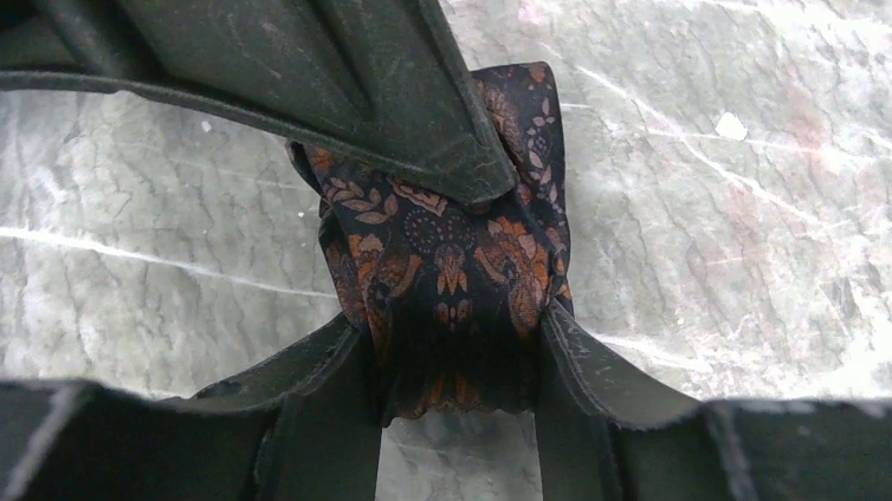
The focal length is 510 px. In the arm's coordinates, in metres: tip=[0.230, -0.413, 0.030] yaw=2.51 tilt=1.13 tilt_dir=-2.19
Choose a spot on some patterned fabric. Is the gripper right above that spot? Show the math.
Patterned fabric: at (448, 271)
Spot straight below the gripper: (466, 299)
Offset right in the image ~ -0.002 m
Offset up in the image ~ 0.002 m
Image right, in the arm's axes = (cos(yaw), sin(yaw)) = (cos(2.51), sin(2.51)) = (-0.807, 0.590)
Image up, in the arm's axes = (-sin(yaw), cos(yaw)) = (-0.590, -0.807)
Move = offset right * image right + offset up * image up = -0.002 * (-0.807, 0.590) + 0.002 * (-0.590, -0.807) = (0.000, -0.003) m
Target = tip + move = (0.230, -0.413) + (0.000, -0.003) = (0.230, -0.416) m
Length of the move = sqrt(0.000**2 + (-0.003)**2) = 0.003 m
Lined up (within 0.02 m)? 0.003 < 0.02, so yes
